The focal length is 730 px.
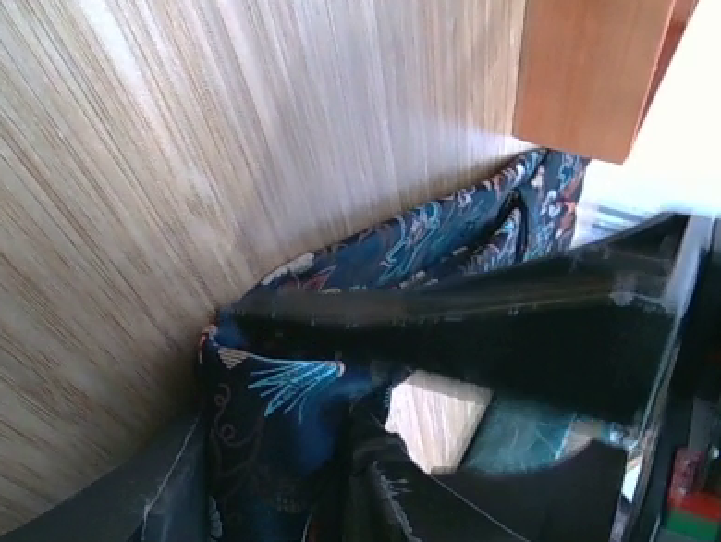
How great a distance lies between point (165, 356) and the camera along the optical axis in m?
0.128

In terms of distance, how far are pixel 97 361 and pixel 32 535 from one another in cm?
4.2

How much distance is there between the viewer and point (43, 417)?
4.04 inches

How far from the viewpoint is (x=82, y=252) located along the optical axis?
10.1 cm

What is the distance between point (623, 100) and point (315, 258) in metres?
0.174

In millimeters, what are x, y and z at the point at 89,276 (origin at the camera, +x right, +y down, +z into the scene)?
(-40, 1, 103)

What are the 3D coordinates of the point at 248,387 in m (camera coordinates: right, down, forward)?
(-0.019, 0.019, 0.117)

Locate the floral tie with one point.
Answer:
[272,463]

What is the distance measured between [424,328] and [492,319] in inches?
0.46

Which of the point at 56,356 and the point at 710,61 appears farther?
the point at 710,61

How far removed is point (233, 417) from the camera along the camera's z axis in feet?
0.390

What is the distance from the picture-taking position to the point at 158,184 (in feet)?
0.367

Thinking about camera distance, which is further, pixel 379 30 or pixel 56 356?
pixel 379 30

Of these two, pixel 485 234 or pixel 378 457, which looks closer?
pixel 378 457

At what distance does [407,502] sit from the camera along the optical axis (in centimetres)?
9.0

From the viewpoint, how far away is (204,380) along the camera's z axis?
4.83 inches

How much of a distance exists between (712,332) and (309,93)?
97 millimetres

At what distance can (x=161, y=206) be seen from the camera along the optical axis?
115 millimetres
